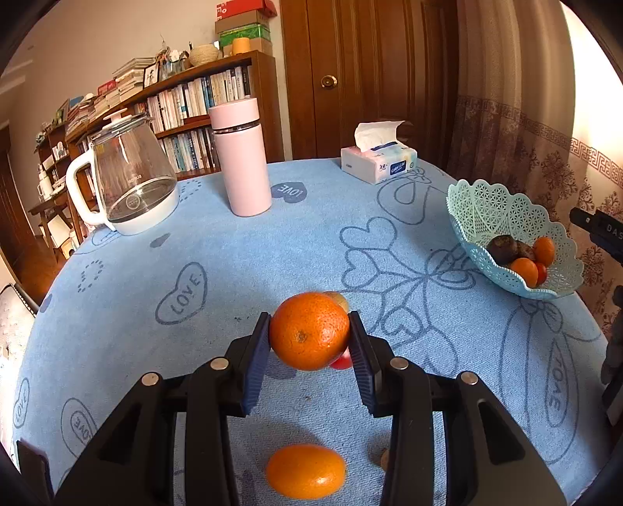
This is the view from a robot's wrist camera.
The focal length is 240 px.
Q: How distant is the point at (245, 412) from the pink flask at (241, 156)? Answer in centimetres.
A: They're about 28.5 centimetres apart.
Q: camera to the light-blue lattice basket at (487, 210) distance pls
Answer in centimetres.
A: Looks like 27.9 centimetres.
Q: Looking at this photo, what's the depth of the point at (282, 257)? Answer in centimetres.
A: It's roughly 25.9 centimetres from the lens.
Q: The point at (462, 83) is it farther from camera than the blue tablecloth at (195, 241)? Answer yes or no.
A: Yes.
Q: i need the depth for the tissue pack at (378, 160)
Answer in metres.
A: About 0.365 metres.
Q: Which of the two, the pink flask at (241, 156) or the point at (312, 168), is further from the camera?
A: I think the point at (312, 168).
